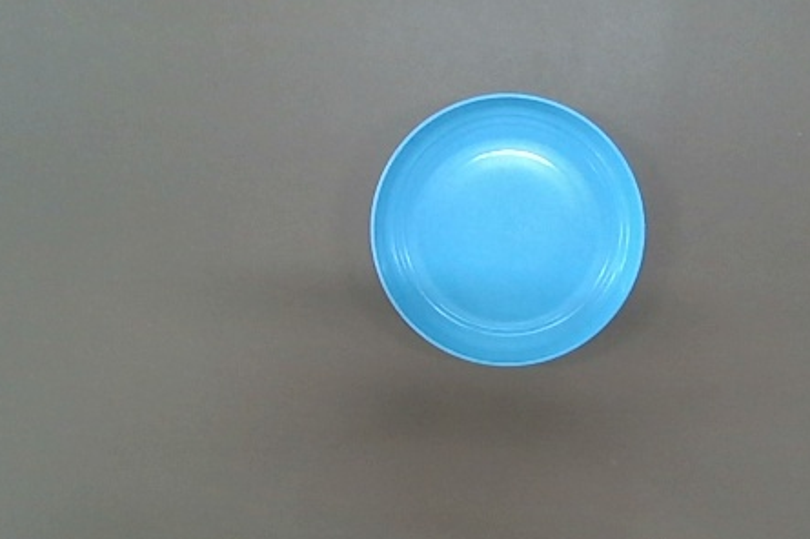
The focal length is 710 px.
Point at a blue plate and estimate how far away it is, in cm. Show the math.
Pixel: (508, 208)
Edges: (372, 229), (643, 229)
Size in the image = 643 - 372 = 271 px
True size ~ 19.5 cm
Distance from the camera = focal length * true size / size in the image = 710 * 19.5 / 271 = 51.1 cm
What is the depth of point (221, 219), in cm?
53.4
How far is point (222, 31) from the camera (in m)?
0.504
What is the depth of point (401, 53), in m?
0.505
